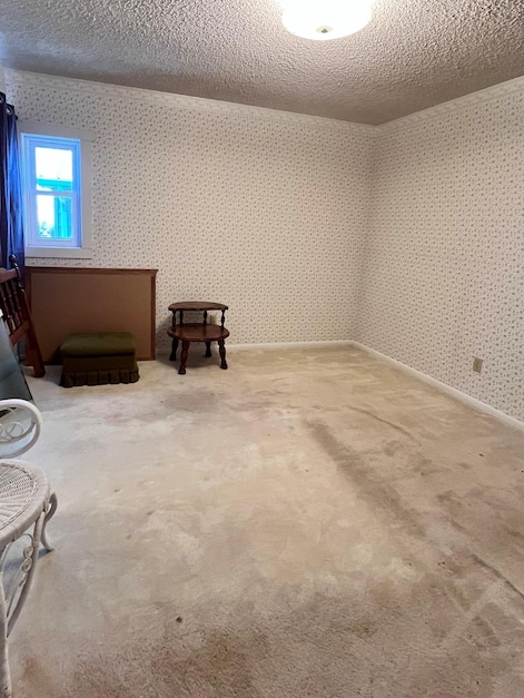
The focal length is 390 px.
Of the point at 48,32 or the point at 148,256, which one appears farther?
the point at 148,256

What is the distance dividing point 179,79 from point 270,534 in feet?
10.9

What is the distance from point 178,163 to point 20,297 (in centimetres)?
189

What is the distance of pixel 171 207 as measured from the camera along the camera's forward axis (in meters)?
3.69

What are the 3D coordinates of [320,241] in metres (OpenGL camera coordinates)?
(0.64, 1.24, -4.37)

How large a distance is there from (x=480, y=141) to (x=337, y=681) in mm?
3523

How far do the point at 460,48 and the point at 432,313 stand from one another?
6.81 ft

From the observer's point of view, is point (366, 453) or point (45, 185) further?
point (45, 185)

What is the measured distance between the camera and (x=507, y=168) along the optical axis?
294 cm

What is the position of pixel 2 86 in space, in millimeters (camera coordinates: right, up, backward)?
(-2130, 2154, -2833)

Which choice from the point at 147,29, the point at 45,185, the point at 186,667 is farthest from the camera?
the point at 45,185

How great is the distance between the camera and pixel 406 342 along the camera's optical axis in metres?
4.06

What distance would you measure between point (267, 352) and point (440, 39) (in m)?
3.02

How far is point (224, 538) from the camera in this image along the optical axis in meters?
1.81

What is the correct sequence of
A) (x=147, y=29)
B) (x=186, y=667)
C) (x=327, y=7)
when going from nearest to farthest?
(x=186, y=667)
(x=327, y=7)
(x=147, y=29)

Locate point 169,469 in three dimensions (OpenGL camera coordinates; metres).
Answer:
(-0.52, -0.65, -2.24)

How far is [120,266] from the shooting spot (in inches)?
145

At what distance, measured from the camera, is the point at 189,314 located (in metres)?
4.10

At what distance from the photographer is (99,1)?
6.13ft

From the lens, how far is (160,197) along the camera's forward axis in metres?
3.63

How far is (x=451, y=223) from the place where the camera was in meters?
3.44

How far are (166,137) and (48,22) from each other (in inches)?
56.1

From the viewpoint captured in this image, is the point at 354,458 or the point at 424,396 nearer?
the point at 354,458
